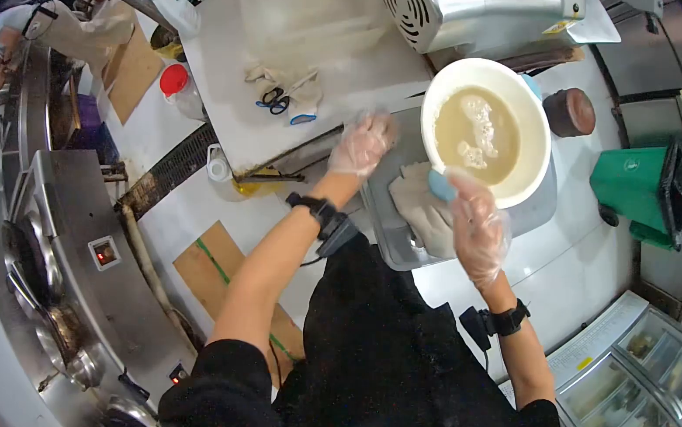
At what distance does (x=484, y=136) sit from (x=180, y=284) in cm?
161.0

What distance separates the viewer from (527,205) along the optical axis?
0.47 metres

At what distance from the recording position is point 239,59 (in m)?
0.55

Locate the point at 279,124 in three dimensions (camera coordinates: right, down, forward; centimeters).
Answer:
(-14.3, -20.9, 59.4)

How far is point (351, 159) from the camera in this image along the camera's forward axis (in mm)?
399

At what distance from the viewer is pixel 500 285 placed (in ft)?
1.01

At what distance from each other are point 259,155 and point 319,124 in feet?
0.52

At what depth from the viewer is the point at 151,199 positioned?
4.237 ft

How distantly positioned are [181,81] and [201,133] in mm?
585

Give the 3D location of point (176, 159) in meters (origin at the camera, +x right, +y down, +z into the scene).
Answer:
(-0.928, -0.324, 1.296)

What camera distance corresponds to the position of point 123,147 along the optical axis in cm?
130.5

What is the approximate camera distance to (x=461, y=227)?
12.03 inches

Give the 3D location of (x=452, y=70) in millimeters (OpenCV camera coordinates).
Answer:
(178, -236, 365)

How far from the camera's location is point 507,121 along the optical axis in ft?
1.37

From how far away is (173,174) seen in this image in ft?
4.25
